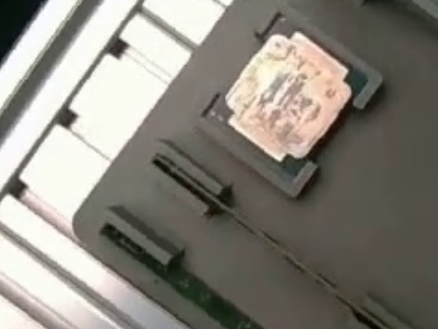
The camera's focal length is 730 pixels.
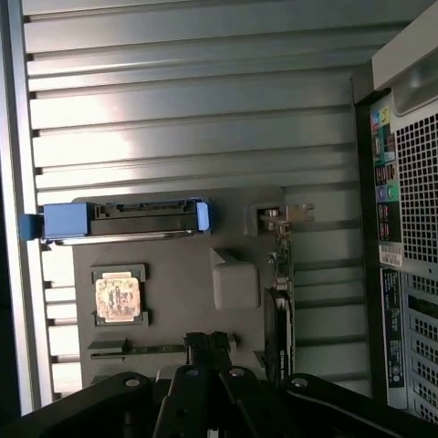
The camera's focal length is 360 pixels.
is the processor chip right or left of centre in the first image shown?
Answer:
Right
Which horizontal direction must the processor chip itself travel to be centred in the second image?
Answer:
Right
